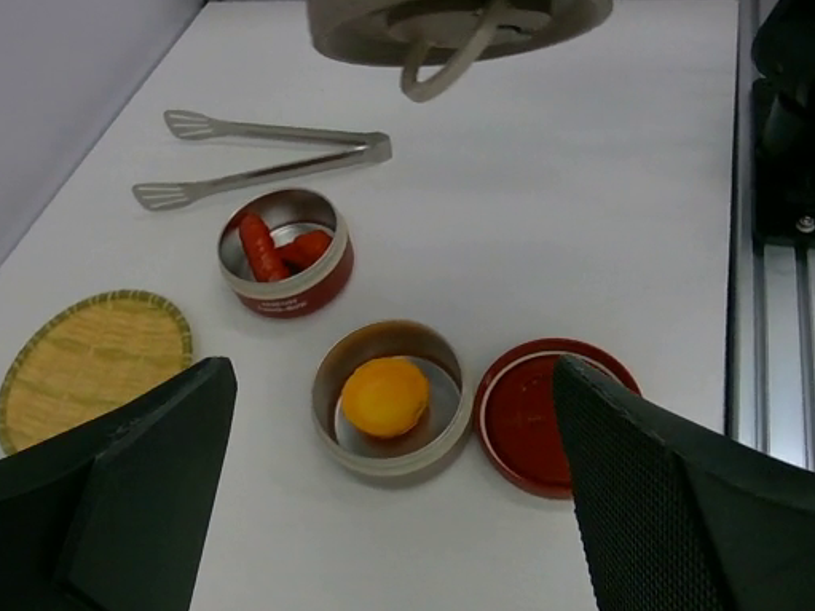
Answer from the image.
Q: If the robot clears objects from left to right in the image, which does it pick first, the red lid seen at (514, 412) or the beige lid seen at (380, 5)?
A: the beige lid
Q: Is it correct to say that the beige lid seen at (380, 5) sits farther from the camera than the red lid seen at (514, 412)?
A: no
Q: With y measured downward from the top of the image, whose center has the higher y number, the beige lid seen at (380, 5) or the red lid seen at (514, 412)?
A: the red lid
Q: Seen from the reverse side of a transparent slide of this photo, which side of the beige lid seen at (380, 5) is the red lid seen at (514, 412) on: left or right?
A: left
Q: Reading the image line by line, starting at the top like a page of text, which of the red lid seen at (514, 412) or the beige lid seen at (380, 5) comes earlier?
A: the beige lid
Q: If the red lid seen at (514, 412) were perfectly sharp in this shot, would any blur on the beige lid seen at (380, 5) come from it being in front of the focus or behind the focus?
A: in front of the focus
